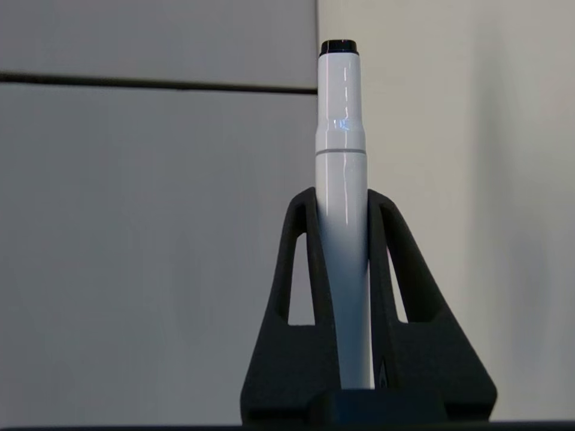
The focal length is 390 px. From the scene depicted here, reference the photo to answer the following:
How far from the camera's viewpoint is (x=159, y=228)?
24.0 centimetres

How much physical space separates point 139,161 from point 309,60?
14.6 centimetres

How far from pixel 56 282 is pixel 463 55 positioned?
254 mm

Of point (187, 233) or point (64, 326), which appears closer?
point (64, 326)

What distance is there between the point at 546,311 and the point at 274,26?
245mm

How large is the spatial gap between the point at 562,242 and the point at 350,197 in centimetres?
14.6

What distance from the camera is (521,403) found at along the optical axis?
0.710 ft

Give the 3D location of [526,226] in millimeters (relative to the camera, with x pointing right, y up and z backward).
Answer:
(129, -6, -198)

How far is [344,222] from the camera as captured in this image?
0.11 m

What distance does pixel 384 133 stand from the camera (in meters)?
0.26

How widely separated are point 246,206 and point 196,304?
74 millimetres

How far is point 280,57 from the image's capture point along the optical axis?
0.899 ft

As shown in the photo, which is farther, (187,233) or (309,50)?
(309,50)

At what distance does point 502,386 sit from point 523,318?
0.05 meters

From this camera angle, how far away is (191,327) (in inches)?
10.36

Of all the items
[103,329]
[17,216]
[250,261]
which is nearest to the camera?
[17,216]

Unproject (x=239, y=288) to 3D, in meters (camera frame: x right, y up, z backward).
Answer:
(-0.034, -0.053, -0.282)

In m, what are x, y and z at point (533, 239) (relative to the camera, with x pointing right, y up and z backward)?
(0.132, -0.013, -0.196)

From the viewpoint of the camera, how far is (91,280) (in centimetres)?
22.3

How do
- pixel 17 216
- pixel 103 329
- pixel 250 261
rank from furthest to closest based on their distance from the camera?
1. pixel 250 261
2. pixel 103 329
3. pixel 17 216

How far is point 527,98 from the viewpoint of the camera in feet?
0.62

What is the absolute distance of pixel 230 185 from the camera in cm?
26.6
